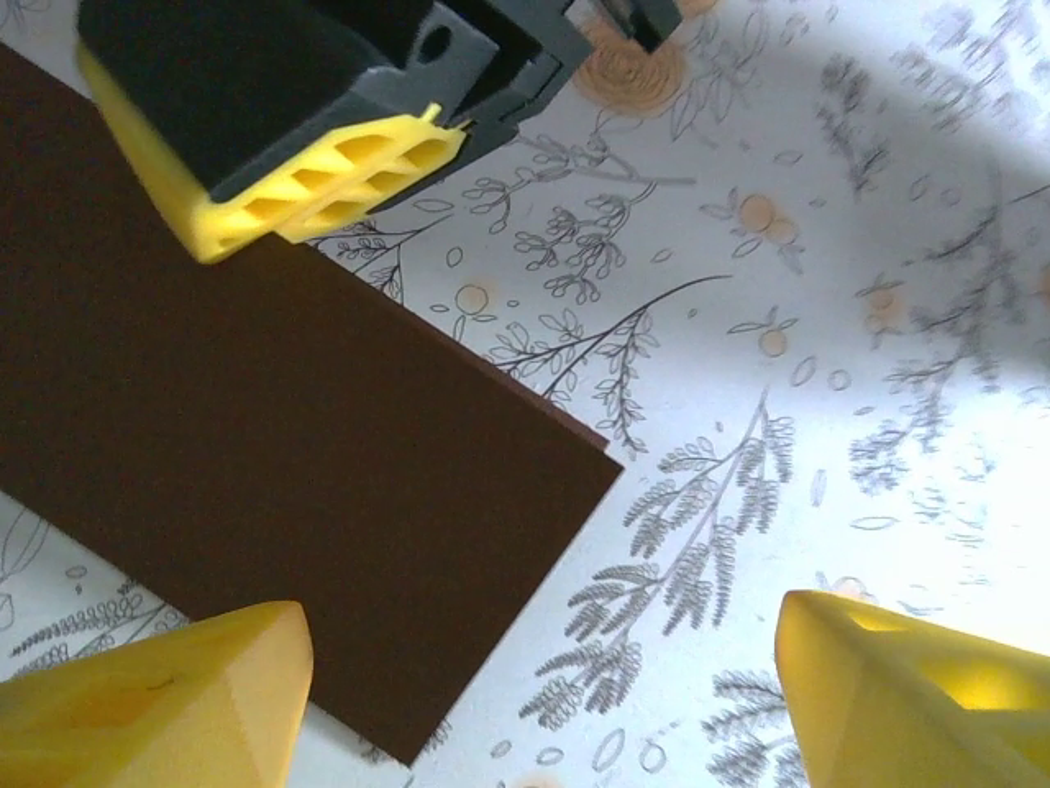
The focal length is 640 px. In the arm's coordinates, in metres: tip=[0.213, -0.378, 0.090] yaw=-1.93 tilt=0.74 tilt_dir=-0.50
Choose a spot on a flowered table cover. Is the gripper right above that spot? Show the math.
Flowered table cover: at (760, 253)
Spot straight below the gripper: (520, 617)
Gap right in the picture ≈ 0.079 m
Gap up in the picture ≈ 0.103 m
Picture right, in the arm's axes = (cos(yaw), sin(yaw)) = (cos(-1.93), sin(-1.93)) = (-0.352, -0.936)
Picture up, in the arm's axes = (-sin(yaw), cos(yaw)) = (0.936, -0.352)
Move = gap right × picture right + gap up × picture up = 0.079 × (-0.352, -0.936) + 0.103 × (0.936, -0.352) = (0.069, -0.110) m
Goal = tip + move = (0.213, -0.378) + (0.069, -0.110) = (0.282, -0.488) m
Distance to move = √(0.069² + (-0.110)²) = 0.130 m
Lined up (within 0.02 m)? 0.130 ≥ 0.02, so no
